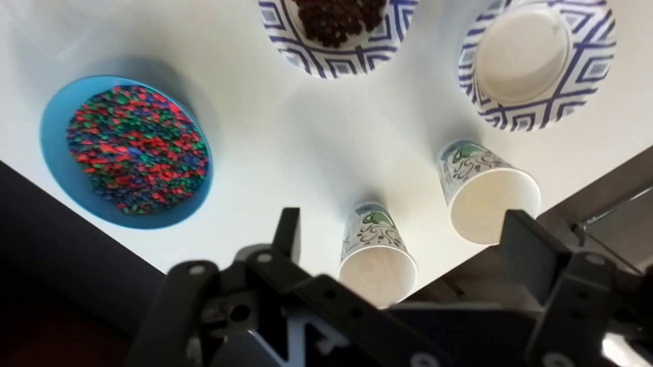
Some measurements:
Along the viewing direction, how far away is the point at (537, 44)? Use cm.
around 39.3 centimeters
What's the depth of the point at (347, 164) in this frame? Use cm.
around 46.2 centimeters
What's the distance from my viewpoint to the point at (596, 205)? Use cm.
around 136.5 centimeters
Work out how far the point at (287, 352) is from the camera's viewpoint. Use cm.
around 10.2 centimeters
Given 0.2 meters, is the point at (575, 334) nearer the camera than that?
yes
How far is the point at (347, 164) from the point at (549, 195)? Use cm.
around 26.4 centimeters
